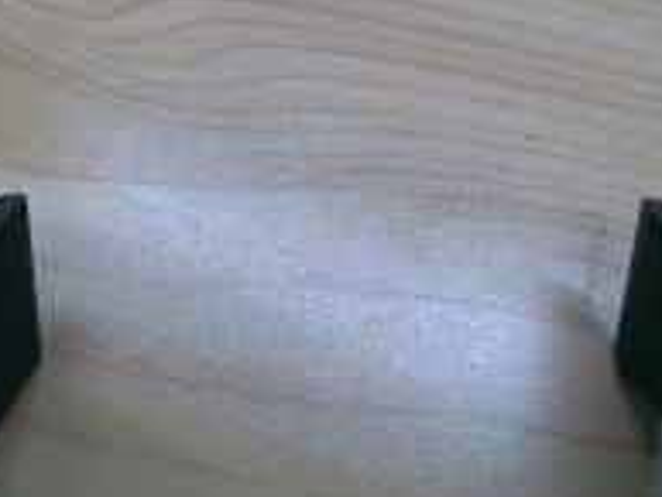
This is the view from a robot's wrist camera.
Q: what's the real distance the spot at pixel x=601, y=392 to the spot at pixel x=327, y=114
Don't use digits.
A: Seven centimetres
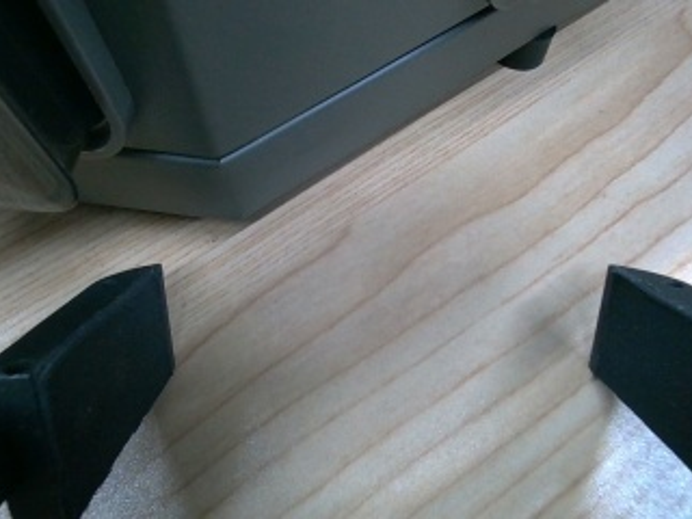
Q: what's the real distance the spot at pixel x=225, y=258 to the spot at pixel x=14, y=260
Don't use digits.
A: Six centimetres
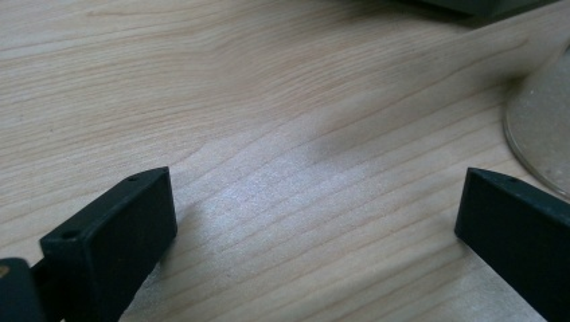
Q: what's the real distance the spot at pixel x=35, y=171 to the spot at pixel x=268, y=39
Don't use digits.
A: Fourteen centimetres
